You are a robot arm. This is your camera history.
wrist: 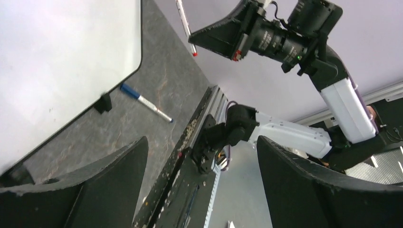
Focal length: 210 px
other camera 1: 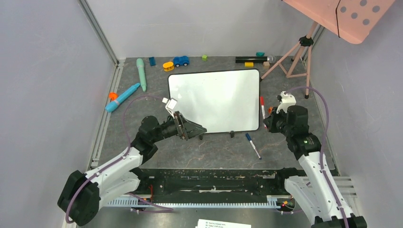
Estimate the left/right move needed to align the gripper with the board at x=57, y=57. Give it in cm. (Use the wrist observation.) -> 16 centimetres left.
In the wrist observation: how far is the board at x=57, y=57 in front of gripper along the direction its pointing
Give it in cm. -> Around 11 centimetres.
